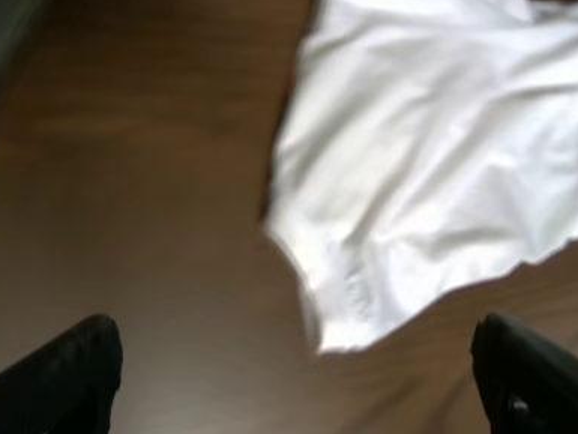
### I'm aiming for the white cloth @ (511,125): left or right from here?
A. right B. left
A

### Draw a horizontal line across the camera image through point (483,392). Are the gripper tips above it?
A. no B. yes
B

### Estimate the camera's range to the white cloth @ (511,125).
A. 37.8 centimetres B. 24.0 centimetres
A

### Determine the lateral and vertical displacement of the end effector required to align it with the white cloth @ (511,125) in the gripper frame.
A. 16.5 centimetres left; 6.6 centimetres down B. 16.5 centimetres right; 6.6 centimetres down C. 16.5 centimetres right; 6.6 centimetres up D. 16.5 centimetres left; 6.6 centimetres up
B

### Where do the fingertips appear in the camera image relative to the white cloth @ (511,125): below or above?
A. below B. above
A

